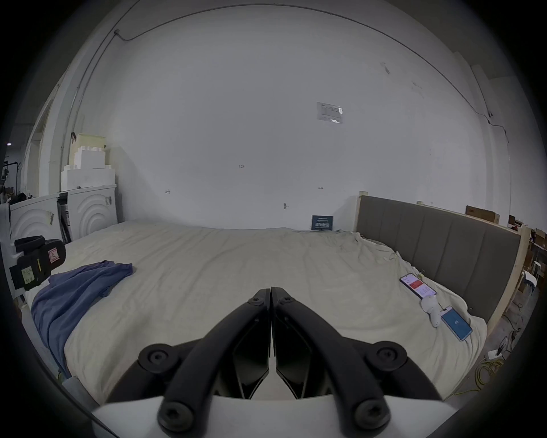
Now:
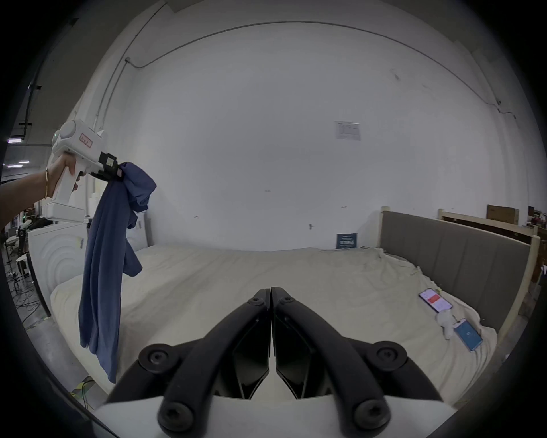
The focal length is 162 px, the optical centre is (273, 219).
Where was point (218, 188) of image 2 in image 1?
[191, 162]
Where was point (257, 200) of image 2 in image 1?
[231, 176]
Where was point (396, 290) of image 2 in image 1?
[375, 273]
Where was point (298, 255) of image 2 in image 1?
[271, 234]
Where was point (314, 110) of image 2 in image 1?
[299, 89]
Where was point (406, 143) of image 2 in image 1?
[390, 133]
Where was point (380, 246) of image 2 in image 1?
[357, 230]
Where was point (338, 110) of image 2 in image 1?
[323, 93]
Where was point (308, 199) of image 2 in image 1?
[284, 177]
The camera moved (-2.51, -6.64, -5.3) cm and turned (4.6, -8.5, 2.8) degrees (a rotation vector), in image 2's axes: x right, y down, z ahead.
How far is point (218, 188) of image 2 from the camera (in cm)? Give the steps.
Match in image 1: (191, 162)
Lens distortion: too large to triangulate
Estimated depth: about 129.4 cm
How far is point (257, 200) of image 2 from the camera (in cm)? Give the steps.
Match in image 1: (231, 176)
Lens distortion: small
Without the rotation = (231, 176) rotated by (-4.6, 8.5, -2.8) degrees = (255, 192)
Parallax in y = 192 - 200 = -8 px, too small to triangulate
Estimated depth: about 127.0 cm
